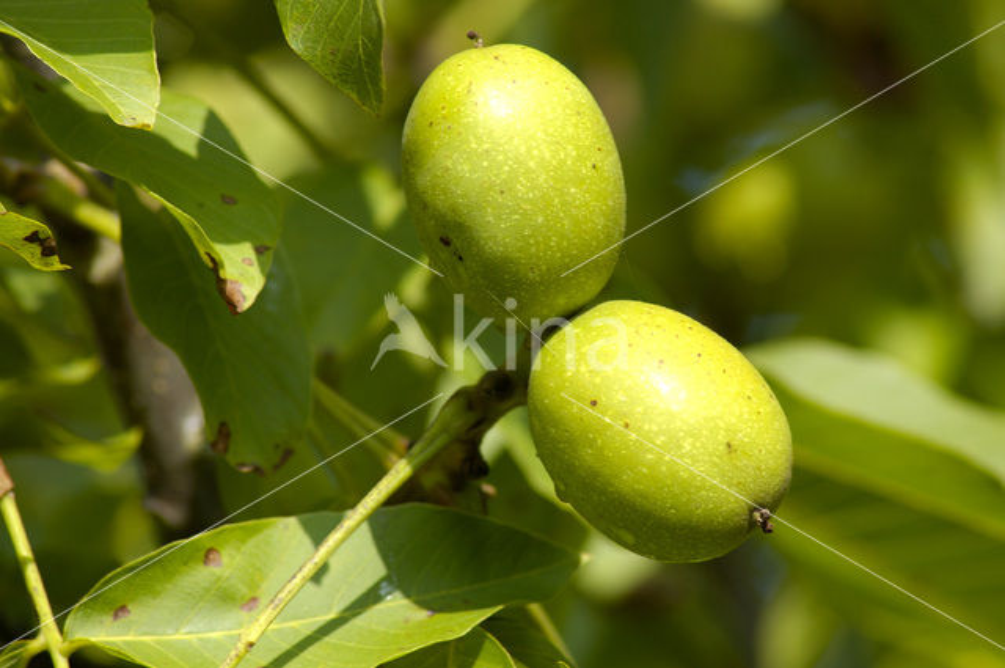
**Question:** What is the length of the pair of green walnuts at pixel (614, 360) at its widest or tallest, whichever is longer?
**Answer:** 3.7 inches

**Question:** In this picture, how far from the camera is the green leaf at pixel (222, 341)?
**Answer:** 12.6 inches

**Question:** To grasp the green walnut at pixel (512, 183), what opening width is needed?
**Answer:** 1.4 inches

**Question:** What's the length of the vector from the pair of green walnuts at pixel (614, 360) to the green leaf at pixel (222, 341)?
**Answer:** 3.2 inches

